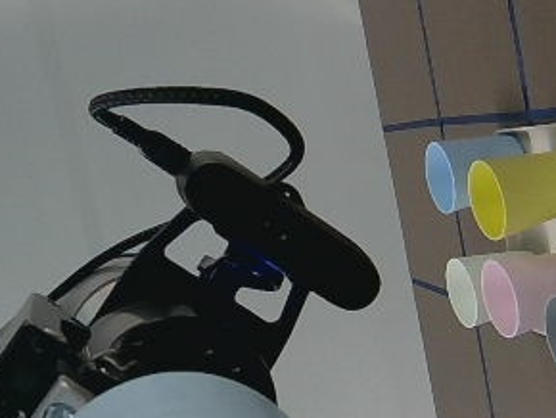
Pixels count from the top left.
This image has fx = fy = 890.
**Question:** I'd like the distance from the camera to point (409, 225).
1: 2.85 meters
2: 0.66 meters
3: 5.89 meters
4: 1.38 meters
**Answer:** 4: 1.38 meters

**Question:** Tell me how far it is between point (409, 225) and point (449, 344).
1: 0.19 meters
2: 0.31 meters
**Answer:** 1: 0.19 meters

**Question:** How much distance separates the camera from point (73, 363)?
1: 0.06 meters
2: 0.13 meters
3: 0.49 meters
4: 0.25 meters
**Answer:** 4: 0.25 meters

